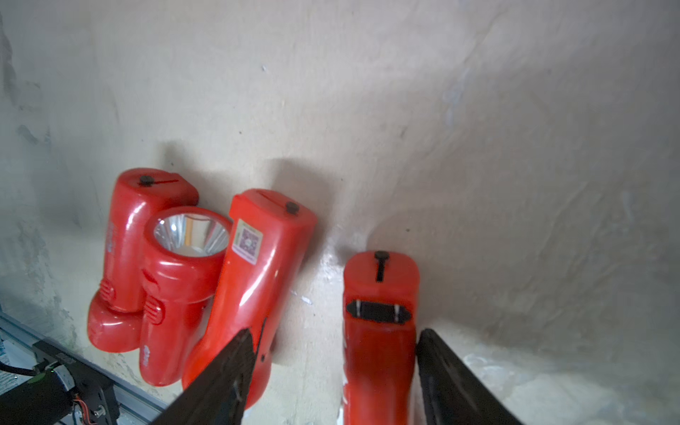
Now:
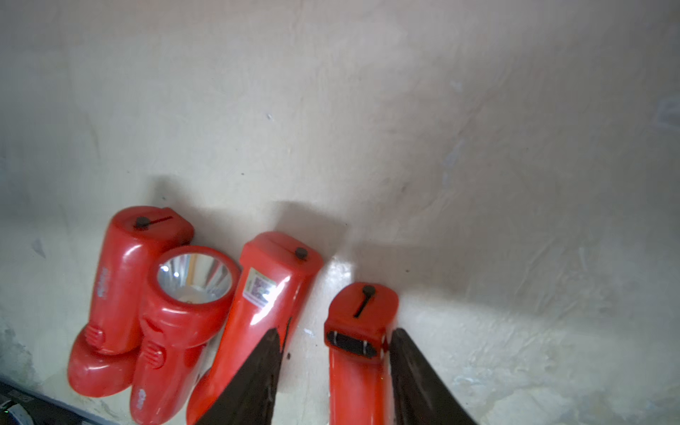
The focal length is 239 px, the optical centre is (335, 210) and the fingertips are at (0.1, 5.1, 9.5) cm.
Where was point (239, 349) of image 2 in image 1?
[231, 304]
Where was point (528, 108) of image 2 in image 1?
[550, 20]
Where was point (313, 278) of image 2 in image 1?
[305, 234]
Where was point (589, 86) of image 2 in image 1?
out of view
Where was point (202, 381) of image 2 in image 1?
[199, 340]
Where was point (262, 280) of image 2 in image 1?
[249, 231]
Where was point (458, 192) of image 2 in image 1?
[465, 133]
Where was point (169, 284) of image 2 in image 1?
[167, 239]
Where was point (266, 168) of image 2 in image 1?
[261, 124]
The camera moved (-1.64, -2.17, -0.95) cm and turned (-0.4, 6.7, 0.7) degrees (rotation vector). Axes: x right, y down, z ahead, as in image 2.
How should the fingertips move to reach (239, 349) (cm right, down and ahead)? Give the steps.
Same point in image 1: (231, 304)
Lens distortion: small
With the camera's turn undone = (231, 304) rotated by (0.4, -6.7, -0.7) degrees = (197, 309)
Shift in x = 197 - 239 = -42 px
Pixels from centre = 197 - 335 = -138 px
Depth = (focal length · move right - pixels from centre · move ahead) / shift = (239 · (-1.64) - (-138) · (-0.95)) / (-42) = (-391.96 - 131.1) / (-42) = -523.06 / (-42) = 12.5 cm
Right of the camera ≈ -5.0 cm
Down from the camera ≈ 6.8 cm
From the fingertips = (right, down, depth) - fingertips = (-5.0, 6.8, 12.5) - (0.1, 5.1, 9.5) = (-5.1, 1.7, 3.0) cm
Between the fingers? no
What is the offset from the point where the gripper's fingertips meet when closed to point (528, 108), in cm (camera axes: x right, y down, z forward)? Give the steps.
Same point in image 1: (550, 20)
Lens distortion: small
With the camera's turn undone = (550, 20) rotated by (0.4, -6.7, -0.7) degrees = (503, 32)
Shift in y = 32 - 108 = -76 px
Pixels from centre = 32 - 210 = -178 px
Depth = (focal length · move down - pixels from centre · move ahead) / shift = (239 · (-2.17) - (-178) · (-0.95)) / (-76) = (-518.63 - 169.1) / (-76) = -687.73 / (-76) = 9.0 cm
Right of the camera ≈ 7.3 cm
Down from the camera ≈ -3.6 cm
From the fingertips = (right, down, depth) - fingertips = (7.3, -3.6, 9.0) - (0.1, 5.1, 9.5) = (7.2, -8.7, -0.5) cm
Between the fingers? no
